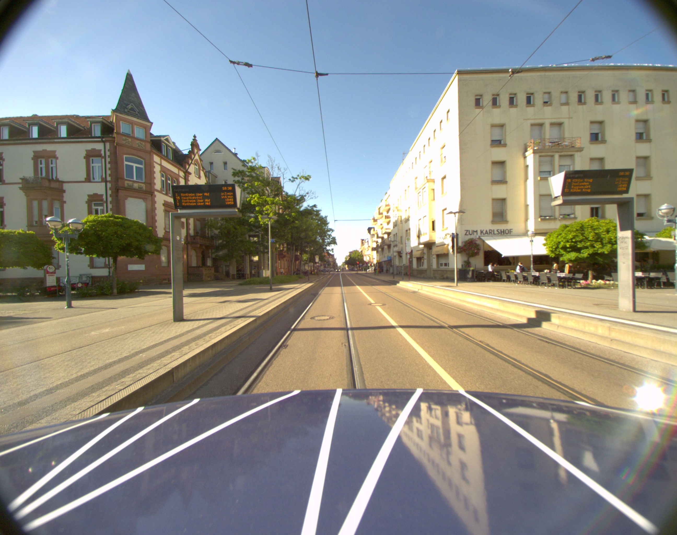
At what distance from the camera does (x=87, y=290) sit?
48.9ft

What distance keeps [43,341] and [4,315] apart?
24.4 ft

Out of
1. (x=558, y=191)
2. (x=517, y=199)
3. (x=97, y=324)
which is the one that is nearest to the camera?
(x=558, y=191)

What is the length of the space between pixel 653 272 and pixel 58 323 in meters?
28.6

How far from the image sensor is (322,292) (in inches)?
661

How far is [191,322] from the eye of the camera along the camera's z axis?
22.0 ft

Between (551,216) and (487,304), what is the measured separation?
18.7 metres

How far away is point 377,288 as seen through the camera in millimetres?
18060

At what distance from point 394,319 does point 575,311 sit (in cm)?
508

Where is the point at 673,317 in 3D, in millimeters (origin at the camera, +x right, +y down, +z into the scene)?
(8518, 1196, 6076)

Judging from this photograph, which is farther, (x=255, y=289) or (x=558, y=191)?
(x=255, y=289)

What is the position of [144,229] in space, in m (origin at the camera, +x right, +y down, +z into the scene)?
(-12.74, -2.66, 15.54)

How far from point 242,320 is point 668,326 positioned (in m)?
9.70

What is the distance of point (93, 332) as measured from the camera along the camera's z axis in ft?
20.7

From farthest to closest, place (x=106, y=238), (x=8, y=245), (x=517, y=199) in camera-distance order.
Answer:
(x=517, y=199) → (x=8, y=245) → (x=106, y=238)

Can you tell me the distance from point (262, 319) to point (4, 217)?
3693 centimetres

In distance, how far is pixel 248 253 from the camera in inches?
1326

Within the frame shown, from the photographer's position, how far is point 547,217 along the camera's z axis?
23504 millimetres

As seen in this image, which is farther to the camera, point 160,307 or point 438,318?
point 160,307

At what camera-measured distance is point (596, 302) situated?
27.9 ft

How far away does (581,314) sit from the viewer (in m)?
6.16

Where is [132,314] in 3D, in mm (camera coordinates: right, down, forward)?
(-7810, 1676, 8966)
